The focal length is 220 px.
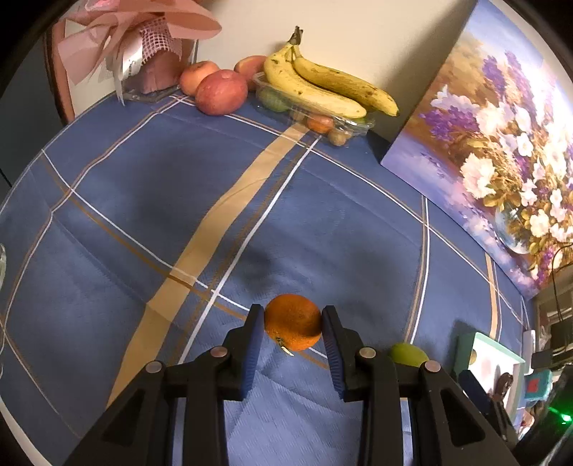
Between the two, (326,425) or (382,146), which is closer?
(326,425)

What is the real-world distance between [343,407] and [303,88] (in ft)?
1.215

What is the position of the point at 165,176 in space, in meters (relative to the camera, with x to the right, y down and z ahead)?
(-0.134, -0.081, 0.200)

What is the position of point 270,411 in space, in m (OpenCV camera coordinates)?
(-0.016, 0.127, 0.142)

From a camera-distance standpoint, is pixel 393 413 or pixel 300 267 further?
pixel 300 267

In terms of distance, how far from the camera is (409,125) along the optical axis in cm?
24.4

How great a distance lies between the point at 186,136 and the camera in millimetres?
230

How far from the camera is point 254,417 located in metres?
0.137

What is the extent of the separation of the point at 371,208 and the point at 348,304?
0.124 metres

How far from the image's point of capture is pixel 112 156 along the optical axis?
0.192 m

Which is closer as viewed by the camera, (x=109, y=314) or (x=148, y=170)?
(x=109, y=314)

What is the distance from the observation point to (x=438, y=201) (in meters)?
0.302

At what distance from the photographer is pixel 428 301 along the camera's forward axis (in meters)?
0.222

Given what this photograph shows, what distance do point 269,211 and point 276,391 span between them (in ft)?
0.538

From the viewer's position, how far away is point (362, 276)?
0.211m

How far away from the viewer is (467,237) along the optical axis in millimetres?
308

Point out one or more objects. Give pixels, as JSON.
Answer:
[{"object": "pink wrapped gift", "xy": [143, 53]}, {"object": "clear fruit box", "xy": [352, 125]}]

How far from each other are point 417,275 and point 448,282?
66mm
